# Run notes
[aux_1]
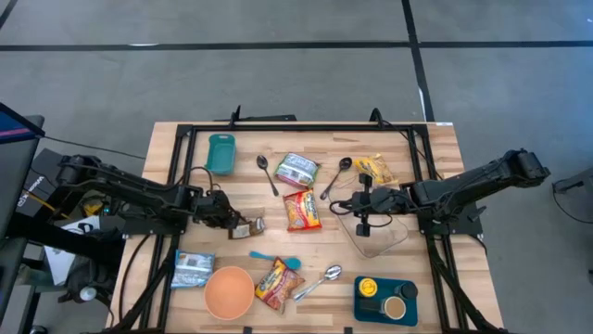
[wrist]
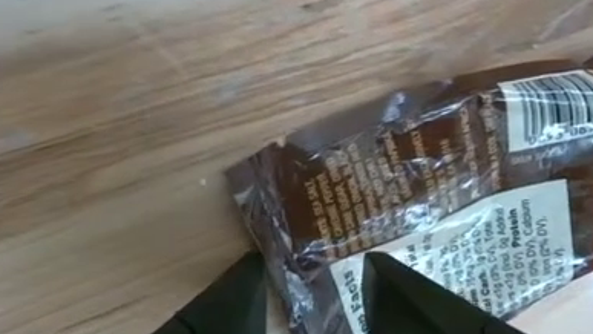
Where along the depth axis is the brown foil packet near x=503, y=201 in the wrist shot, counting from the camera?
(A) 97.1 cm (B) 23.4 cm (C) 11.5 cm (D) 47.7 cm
C
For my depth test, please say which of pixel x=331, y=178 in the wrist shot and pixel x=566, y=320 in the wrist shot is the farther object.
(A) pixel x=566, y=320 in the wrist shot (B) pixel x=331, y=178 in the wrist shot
A
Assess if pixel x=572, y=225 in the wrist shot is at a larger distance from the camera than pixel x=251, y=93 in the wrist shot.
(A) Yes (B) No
A
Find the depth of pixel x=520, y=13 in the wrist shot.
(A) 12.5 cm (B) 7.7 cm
A
